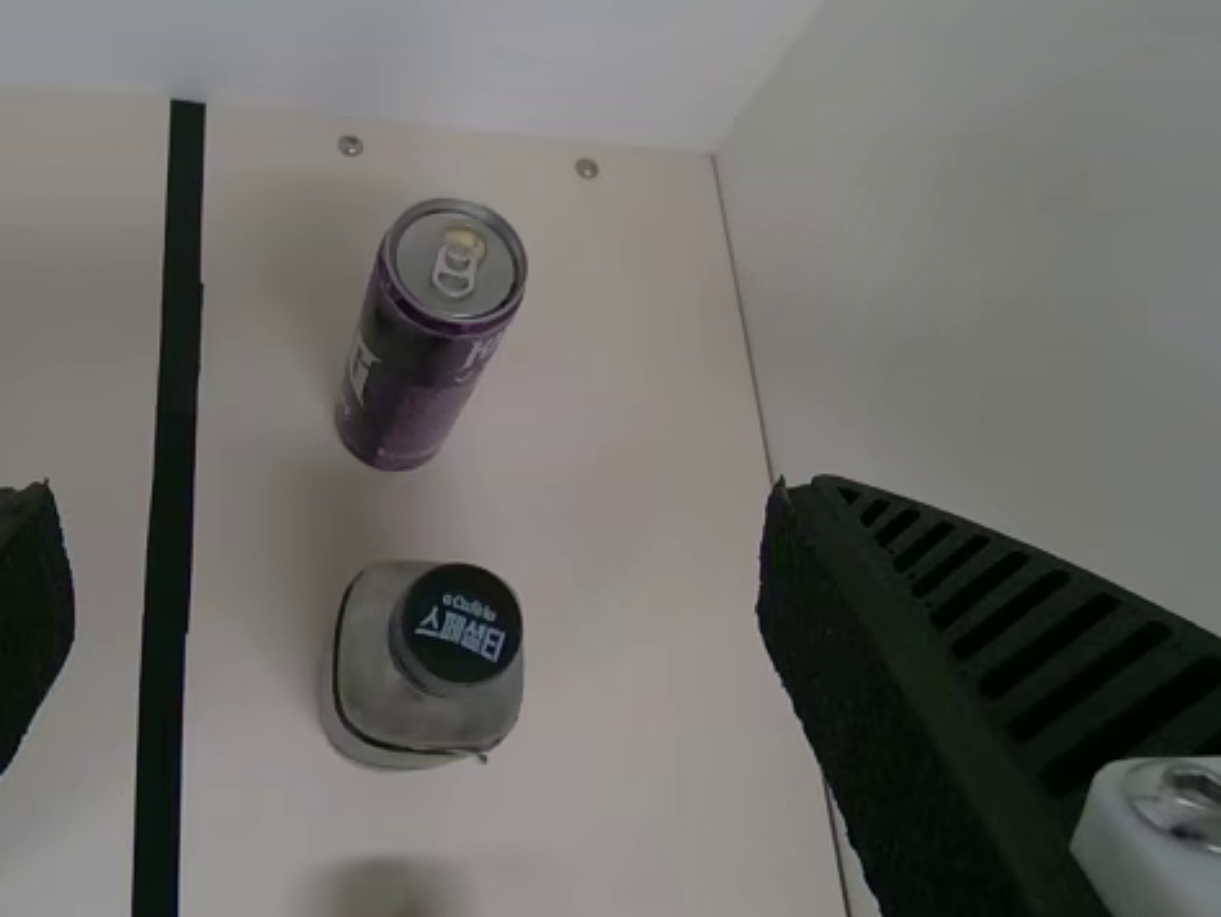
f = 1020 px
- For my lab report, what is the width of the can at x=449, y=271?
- Around 5.3 cm
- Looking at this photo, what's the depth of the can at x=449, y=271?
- Around 37.4 cm
